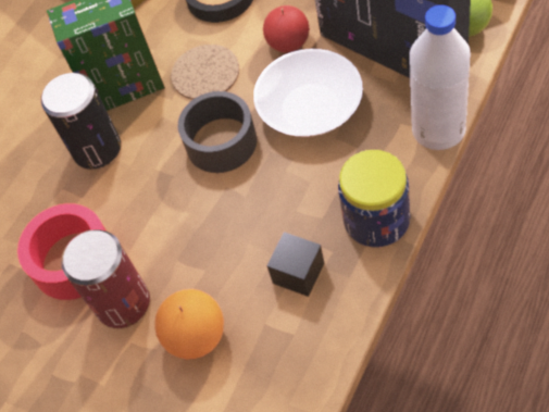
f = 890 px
Give me the range from the camera to the coaster at column 204, row 71. Report lengths in mm. -> approx. 1193 mm
Give me the range from the camera to the bowl at column 308, row 92. Report lengths in mm. -> approx. 1149 mm
Give me the range from the camera to the can at column 105, row 278. Report lengths in mm. -> approx. 918 mm
Give me the range from the camera to the spot at pixel column 283, row 61. Report lengths in mm. -> approx. 1144 mm
Give me the range from the camera to the bottle at column 439, row 82. Report lengths in mm. -> approx. 969 mm
